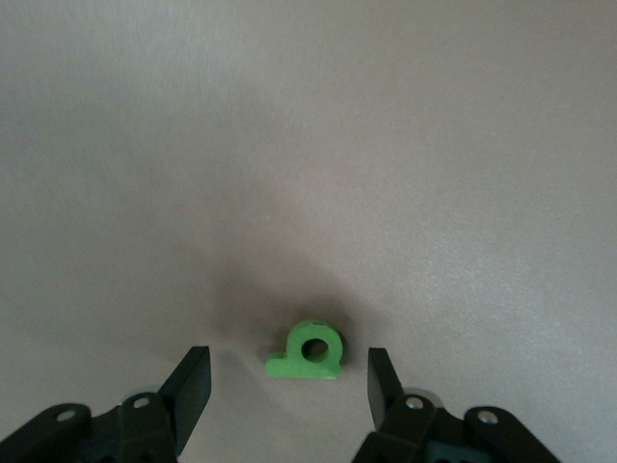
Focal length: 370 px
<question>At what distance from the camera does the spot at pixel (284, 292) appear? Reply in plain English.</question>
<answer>Measured from the camera, the spot at pixel (284, 292) is 16.1 centimeters away.</answer>
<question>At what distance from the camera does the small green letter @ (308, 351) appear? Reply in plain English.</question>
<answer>Measured from the camera, the small green letter @ (308, 351) is 16.2 centimeters away.</answer>
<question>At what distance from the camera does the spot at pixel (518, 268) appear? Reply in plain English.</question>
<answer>Measured from the camera, the spot at pixel (518, 268) is 16.1 centimeters away.</answer>
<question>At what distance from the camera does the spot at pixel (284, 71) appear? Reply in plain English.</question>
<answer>Measured from the camera, the spot at pixel (284, 71) is 15.2 centimeters away.</answer>
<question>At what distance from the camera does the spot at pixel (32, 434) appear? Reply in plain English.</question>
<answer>Measured from the camera, the spot at pixel (32, 434) is 9.6 centimeters away.</answer>
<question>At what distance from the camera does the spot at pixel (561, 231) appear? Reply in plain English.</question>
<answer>Measured from the camera, the spot at pixel (561, 231) is 16.0 centimeters away.</answer>
